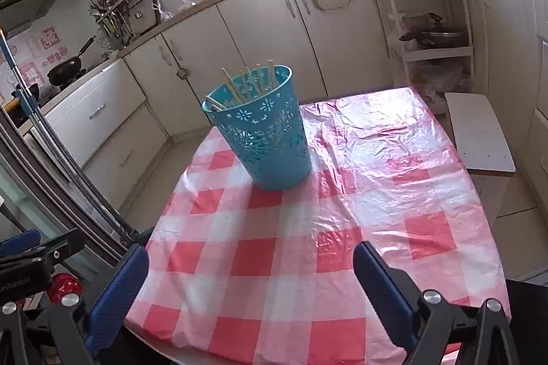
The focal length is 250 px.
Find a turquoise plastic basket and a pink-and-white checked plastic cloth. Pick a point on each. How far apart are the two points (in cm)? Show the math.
Turquoise plastic basket: pixel (263, 131), depth ≈ 31.0 cm
Pink-and-white checked plastic cloth: pixel (252, 294), depth ≈ 27.1 cm
Offset in the image plane ≈ 19.4 cm
Depth offset = 31.0 − 27.1 = 3.9 cm
Distance = √(offset in the image plane² + depth offset²) = √(19.4² + 3.9²) = 19.8 cm
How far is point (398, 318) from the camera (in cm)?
6.6
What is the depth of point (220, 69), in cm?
130.0
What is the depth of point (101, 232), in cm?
54.6
